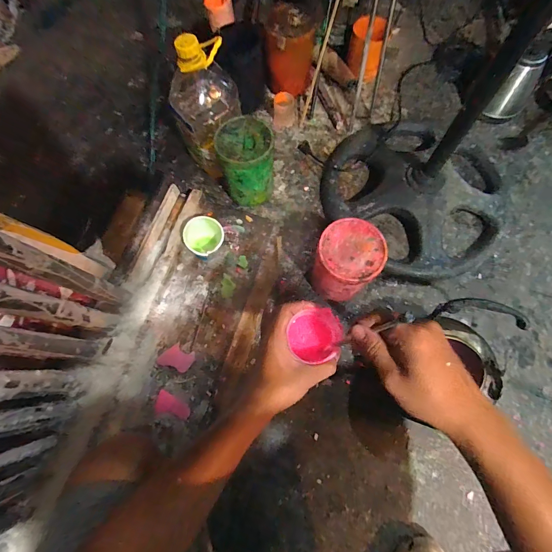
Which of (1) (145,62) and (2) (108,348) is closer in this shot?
(2) (108,348)

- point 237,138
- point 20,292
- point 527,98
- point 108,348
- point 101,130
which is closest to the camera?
point 20,292

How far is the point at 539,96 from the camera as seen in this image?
96.5 cm

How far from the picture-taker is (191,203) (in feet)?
2.584

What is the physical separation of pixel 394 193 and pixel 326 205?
17.2cm

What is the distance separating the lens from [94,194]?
0.921 meters

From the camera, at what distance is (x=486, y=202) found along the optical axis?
796 millimetres

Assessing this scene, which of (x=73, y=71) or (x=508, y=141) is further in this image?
(x=73, y=71)

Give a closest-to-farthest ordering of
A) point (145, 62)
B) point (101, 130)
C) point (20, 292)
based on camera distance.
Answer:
point (20, 292) → point (101, 130) → point (145, 62)

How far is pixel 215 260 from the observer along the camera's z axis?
778 millimetres

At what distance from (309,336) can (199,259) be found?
428 mm

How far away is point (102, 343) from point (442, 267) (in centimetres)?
79.2

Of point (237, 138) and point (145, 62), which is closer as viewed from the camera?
point (237, 138)

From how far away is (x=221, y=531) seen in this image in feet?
1.963

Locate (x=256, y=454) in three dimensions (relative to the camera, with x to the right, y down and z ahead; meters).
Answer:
(-0.043, 0.380, 0.659)

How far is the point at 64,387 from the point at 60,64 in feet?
3.775

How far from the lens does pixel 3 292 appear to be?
1.291ft

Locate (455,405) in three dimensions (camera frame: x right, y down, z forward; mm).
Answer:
(163, 117, 282)

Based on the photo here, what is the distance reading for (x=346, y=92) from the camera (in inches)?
37.78

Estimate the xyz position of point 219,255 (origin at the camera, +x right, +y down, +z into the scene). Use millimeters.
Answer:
(-143, -53, 783)

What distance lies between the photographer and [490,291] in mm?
768

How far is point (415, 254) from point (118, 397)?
0.770 metres

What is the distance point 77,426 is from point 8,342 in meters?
0.290
